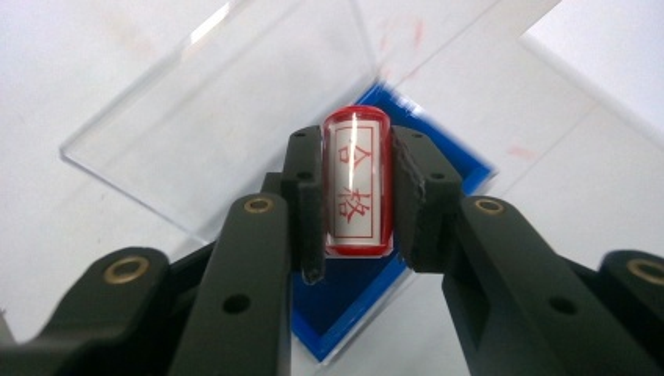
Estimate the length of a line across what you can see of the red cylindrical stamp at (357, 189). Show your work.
Actual size ≈ 4.7 cm
Edge pixels: (356, 107), (358, 256)
Size in the image = √((358 - 356)² + (256 - 107)²) = 149 px
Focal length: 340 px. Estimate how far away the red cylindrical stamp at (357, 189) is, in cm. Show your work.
Depth = focal length · actual size / size in the image = 340 · 4.7 / 149 = 10.7 cm
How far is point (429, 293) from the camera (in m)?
0.182
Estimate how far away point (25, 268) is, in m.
0.203
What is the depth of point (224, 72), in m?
0.231
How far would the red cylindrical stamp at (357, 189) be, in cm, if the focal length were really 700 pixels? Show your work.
Depth = focal length · actual size / size in the image = 700 · 4.7 / 149 = 22.1 cm
